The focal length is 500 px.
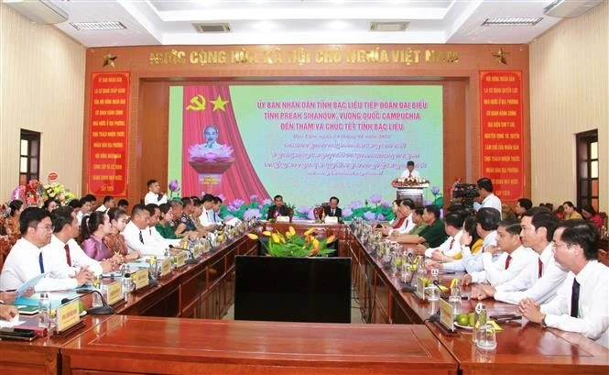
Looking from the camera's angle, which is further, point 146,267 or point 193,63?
point 193,63

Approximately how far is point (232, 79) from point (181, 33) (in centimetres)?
102

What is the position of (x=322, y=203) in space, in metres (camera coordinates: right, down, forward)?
(0.29, 0.25, 7.96)

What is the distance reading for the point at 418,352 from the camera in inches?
52.7

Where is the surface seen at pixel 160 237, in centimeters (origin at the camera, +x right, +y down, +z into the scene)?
(-125, 44, 434)

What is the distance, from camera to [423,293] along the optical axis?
2141mm

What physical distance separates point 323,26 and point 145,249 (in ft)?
15.8

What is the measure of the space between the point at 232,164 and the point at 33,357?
683 centimetres

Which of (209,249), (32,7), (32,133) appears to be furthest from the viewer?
(32,133)

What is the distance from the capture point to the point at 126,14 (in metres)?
6.41

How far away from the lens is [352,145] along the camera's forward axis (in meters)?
8.03

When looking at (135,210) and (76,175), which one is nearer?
(135,210)

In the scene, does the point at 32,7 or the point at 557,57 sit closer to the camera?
the point at 32,7

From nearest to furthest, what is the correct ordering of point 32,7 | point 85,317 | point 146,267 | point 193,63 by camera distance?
point 85,317 < point 146,267 < point 32,7 < point 193,63

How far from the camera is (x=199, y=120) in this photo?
8.12m

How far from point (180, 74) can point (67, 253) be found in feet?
17.6

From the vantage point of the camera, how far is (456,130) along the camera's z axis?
7945 mm

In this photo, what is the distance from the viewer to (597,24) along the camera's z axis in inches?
227

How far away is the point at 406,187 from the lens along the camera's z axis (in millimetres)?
7254

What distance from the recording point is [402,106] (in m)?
7.94

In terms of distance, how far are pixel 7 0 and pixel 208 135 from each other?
3337mm

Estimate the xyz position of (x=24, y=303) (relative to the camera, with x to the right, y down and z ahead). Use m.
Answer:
(-1.02, 0.42, 1.81)

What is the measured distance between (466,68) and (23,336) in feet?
24.0
